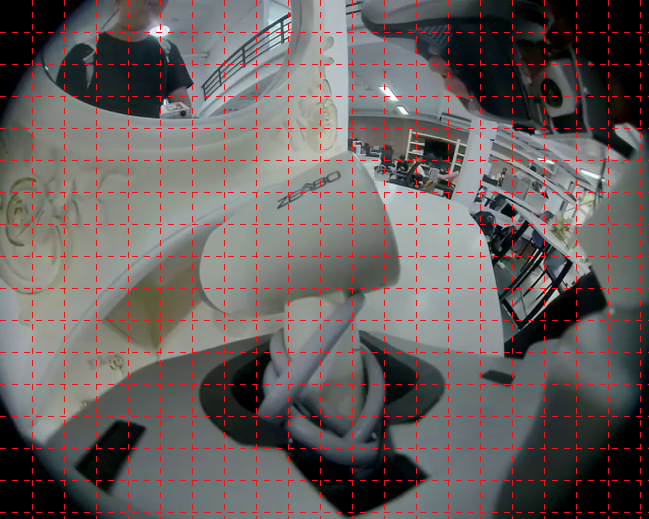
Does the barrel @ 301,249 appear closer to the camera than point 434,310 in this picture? Yep
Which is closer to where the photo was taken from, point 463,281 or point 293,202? Point 293,202
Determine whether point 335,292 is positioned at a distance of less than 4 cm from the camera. Nope
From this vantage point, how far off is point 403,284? 15.9 cm
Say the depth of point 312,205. 6.8 cm
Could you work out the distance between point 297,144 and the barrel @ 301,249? 31.4 cm
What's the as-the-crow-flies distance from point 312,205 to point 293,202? 1.1 cm
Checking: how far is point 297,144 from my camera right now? 27.4 cm
